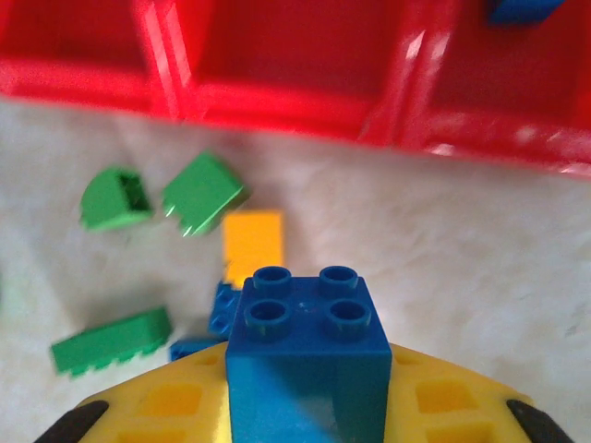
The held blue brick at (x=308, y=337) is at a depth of 7.2 cm.
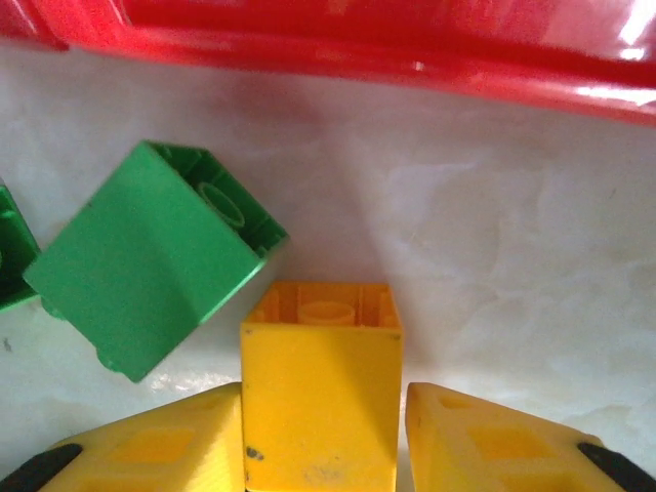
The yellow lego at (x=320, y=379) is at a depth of 7.9 cm.
